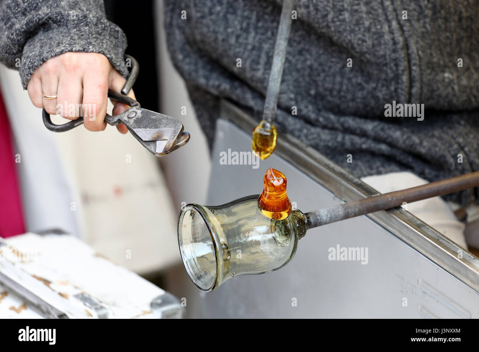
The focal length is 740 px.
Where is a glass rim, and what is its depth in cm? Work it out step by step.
Location: (213, 238)
Edges: (191, 203), (210, 291)
Span in pixels = sqrt((210 - 191)^2 + (291 - 203)^2) = 90 px
Actual span: about 9.0 cm
Depth = focal length * actual span / span in pixels = 740 * 9.0 / 90 = 74.0 cm
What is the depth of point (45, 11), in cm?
89.3
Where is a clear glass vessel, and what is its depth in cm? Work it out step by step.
Location: (235, 240)
Edges: (179, 247), (305, 232)
Span in pixels = sqrt((305 - 179)^2 + (247 - 232)^2) = 127 px
Actual span: about 13.1 cm
Depth = focal length * actual span / span in pixels = 740 * 13.1 / 127 = 76.3 cm
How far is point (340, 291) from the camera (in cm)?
104.7
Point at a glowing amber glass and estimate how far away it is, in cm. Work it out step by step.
Location: (274, 196)
Edges: (272, 168), (276, 219)
Span in pixels = sqrt((276 - 272)^2 + (219 - 168)^2) = 51 px
Actual span: about 5.2 cm
Depth = focal length * actual span / span in pixels = 740 * 5.2 / 51 = 75.5 cm
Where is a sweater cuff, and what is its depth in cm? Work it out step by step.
Location: (74, 41)
Edges: (23, 51), (124, 35)
Span in pixels = sqrt((124 - 23)^2 + (51 - 35)^2) = 102 px
Actual span: about 12.3 cm
Depth = focal length * actual span / span in pixels = 740 * 12.3 / 102 = 89.2 cm
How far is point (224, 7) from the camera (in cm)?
117.1
